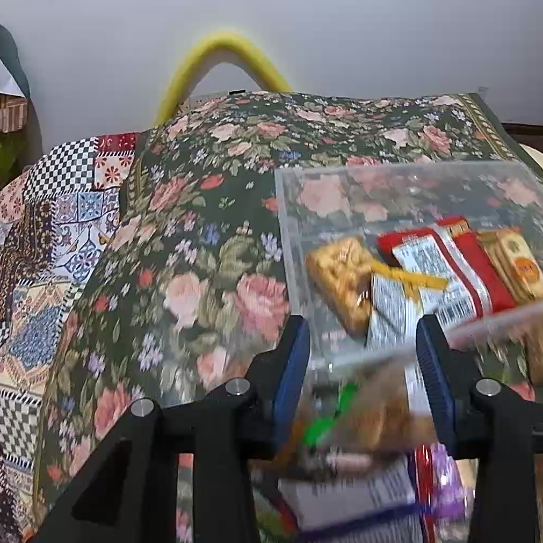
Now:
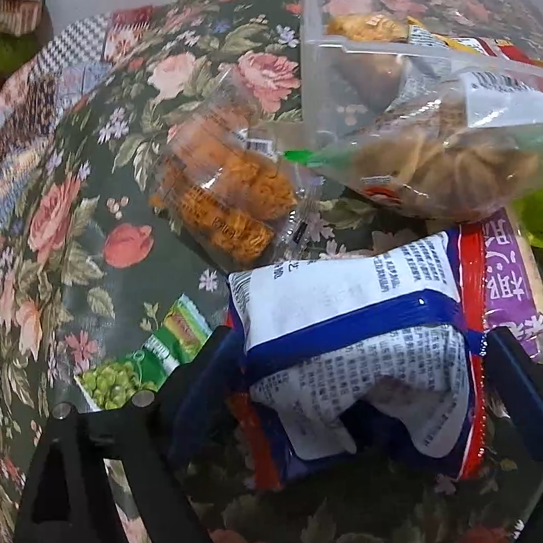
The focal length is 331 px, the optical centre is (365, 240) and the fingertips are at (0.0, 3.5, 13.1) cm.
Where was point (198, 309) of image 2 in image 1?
[261, 494]
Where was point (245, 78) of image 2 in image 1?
[246, 308]
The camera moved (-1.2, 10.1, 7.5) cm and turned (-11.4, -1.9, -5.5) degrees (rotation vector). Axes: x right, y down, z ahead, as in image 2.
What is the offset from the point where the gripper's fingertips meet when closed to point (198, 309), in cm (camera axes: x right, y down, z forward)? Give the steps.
Same point in image 1: (261, 494)
Lens distortion: too large to triangulate
Depth by eye ≈ 13.0 cm
Right of the camera ≈ -7.3 cm
Down from the camera ≈ 3.1 cm
Offset = (right, down, depth) - fingertips = (-7.3, 3.1, 13.0) - (0.0, 3.5, 13.1) = (-7.3, -0.4, -0.1) cm
Is that point where the fingertips would close? no
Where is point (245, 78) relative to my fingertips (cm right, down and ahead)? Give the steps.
Same point in image 1: (246, 308)
Lens distortion: too large to triangulate
Depth by eye ≈ 18.9 cm
Right of the camera ≈ -7.9 cm
Down from the camera ≈ -10.6 cm
Offset = (right, down, depth) - fingertips = (-7.9, -10.6, 18.9) - (0.0, 3.5, 13.1) = (-7.9, -14.1, 5.8) cm
Is that point where the fingertips would close? no
